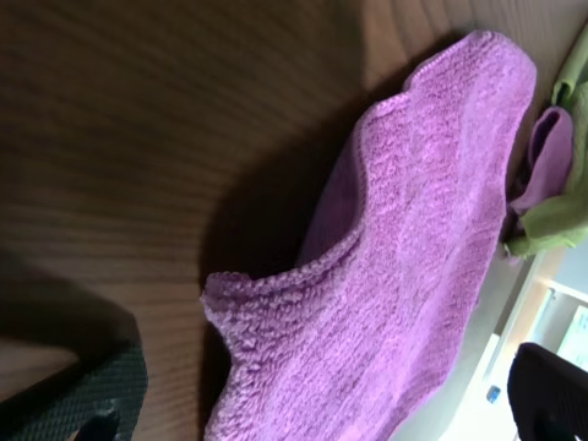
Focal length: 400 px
Based on this photo, what's the distance between the surface at column 430, row 86 and the surface at column 279, row 248?
A) 94 mm B) 138 mm
Answer: A
Tell me which of the surface at column 572, row 108 and the surface at column 373, row 202 is more distant from the lens.
A) the surface at column 373, row 202 B) the surface at column 572, row 108
Answer: B
How far is the surface at column 582, row 352 from me, looking through this camera?
A) 711 mm B) 2657 mm C) 1375 mm D) 5137 mm
Answer: B
Find the depth of the surface at column 283, row 118.
A) 199 mm B) 115 mm
Answer: B
